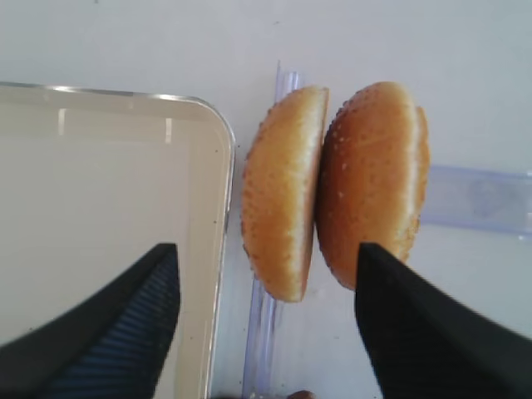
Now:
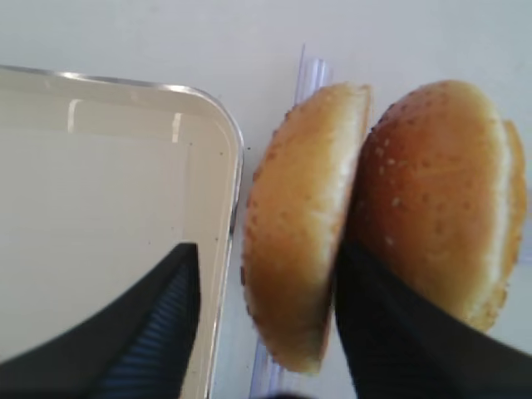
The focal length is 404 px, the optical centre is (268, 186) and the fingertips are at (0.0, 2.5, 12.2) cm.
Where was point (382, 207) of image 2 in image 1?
[336, 172]
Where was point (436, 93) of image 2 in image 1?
[372, 90]
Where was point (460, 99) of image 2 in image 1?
[386, 93]
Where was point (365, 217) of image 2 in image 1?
[326, 183]
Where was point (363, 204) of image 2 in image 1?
[325, 173]
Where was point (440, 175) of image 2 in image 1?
[372, 144]
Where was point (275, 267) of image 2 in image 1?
[267, 212]
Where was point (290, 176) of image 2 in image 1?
[274, 149]
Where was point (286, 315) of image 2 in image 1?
[275, 245]
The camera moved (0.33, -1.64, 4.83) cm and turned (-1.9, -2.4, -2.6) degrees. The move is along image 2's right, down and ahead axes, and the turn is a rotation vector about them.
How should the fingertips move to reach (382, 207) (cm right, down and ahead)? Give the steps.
In image 1: (336, 172)
Lens distortion: small
With the camera's turn undone = (336, 172) rotated by (1.9, 2.4, 2.6) degrees = (355, 162)
Parallax in y = 162 − 207 = -45 px
Pixels from centre = 162 − 186 = -24 px
Depth = (focal length × move down − pixels from centre × move ahead) ÷ parallax = (404 × (-1.64) − (-24) × 4.83) ÷ (-45) = (-662.56 − (-115.92)) ÷ (-45) = -546.64 ÷ (-45) = 12.1 cm
Right of the camera = (x − centre x) × depth ÷ focal length = (382 − 268) × 12.1 ÷ 404 = 3.4 cm
Down from the camera = (y − centre y) × depth ÷ focal length = (207 − 186) × 12.1 ÷ 404 = 0.6 cm
From the fingertips = (right, down, depth) − fingertips = (3.4, 0.6, 12.1) − (0.0, 2.5, 12.2) = (3.4, -1.9, -0.1) cm
Between the fingers? no
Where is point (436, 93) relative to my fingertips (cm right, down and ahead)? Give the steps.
In image 1: (372, 90)
Lens distortion: small
With the camera's turn undone = (372, 90) rotated by (1.9, 2.4, 2.6) degrees = (396, 80)
Parallax in x = 396 − 436 = -40 px
Pixels from centre = 396 − 268 = 128 px
Depth = (focal length × move right − pixels from centre × move ahead) ÷ parallax = (404 × 0.33 − 128 × 4.83) ÷ (-40) = (133.32 − 618.24) ÷ (-40) = -484.92 ÷ (-40) = 12.1 cm
Right of the camera = (x − centre x) × depth ÷ focal length = (436 − 268) × 12.1 ÷ 404 = 5.0 cm
Down from the camera = (y − centre y) × depth ÷ focal length = (93 − 186) × 12.1 ÷ 404 = -2.8 cm
From the fingertips = (right, down, depth) − fingertips = (5.0, -2.8, 12.1) − (0.0, 2.5, 12.2) = (5.0, -5.3, -0.1) cm
Between the fingers? no
